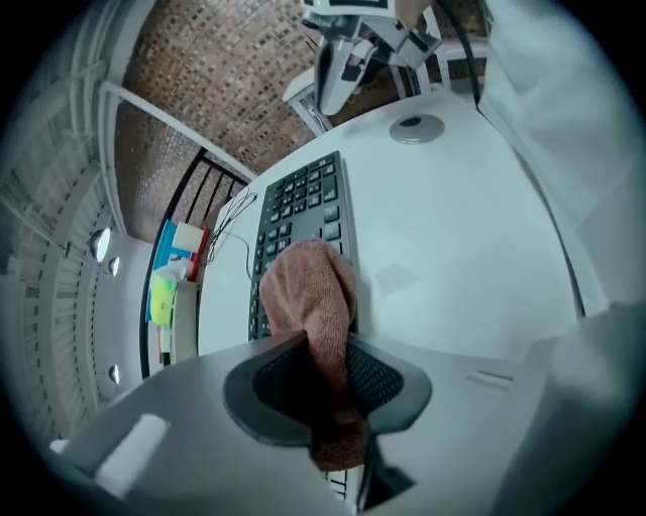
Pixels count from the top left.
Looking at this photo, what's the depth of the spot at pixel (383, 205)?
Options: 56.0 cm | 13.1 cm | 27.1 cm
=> 13.1 cm
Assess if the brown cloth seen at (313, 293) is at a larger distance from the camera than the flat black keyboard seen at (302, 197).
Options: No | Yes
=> No
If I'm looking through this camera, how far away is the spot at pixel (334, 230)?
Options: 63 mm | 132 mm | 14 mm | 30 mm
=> 132 mm
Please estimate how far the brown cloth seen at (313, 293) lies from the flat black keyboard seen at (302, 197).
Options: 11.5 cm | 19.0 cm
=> 11.5 cm
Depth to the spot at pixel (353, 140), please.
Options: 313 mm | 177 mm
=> 177 mm
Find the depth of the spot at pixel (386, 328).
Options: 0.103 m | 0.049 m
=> 0.103 m
